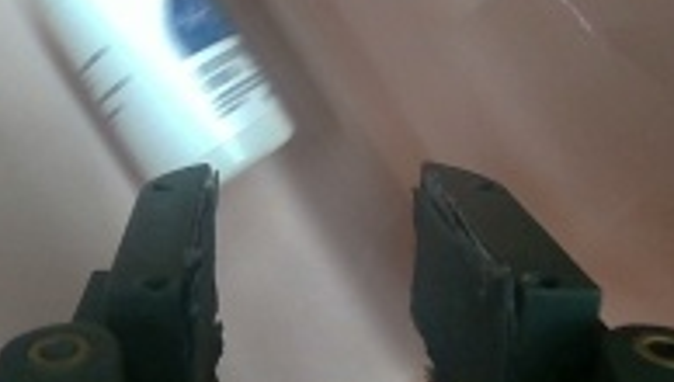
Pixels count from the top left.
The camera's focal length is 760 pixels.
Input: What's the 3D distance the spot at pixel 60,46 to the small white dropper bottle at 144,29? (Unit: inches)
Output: It's about 0.9 in.
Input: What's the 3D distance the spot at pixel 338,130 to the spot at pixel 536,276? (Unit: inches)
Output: It's about 3.8 in.
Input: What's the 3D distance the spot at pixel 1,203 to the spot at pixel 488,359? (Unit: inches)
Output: It's about 4.6 in.
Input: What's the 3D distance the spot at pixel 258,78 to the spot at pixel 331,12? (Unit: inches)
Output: It's about 0.9 in.
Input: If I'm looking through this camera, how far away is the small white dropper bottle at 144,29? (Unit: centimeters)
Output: That's 15.0 cm.
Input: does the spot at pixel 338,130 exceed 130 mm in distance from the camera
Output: yes
